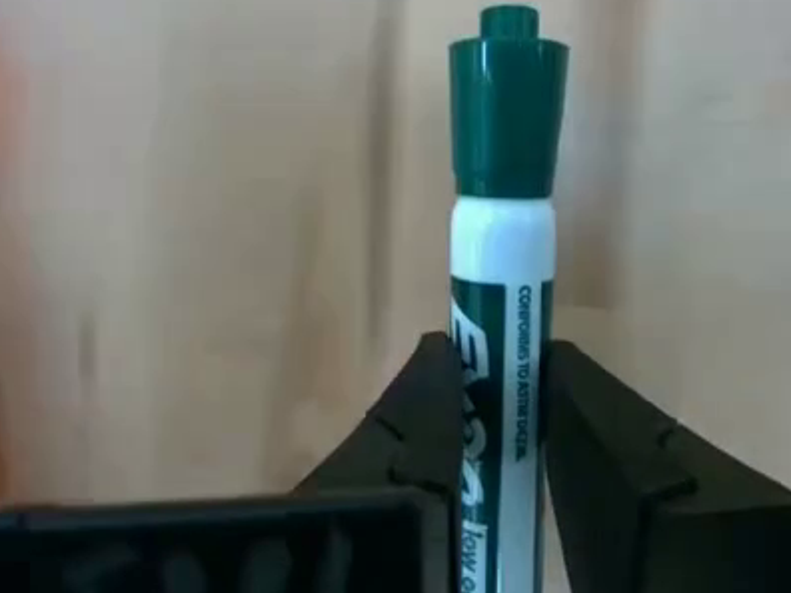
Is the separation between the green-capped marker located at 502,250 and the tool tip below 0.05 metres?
Yes.
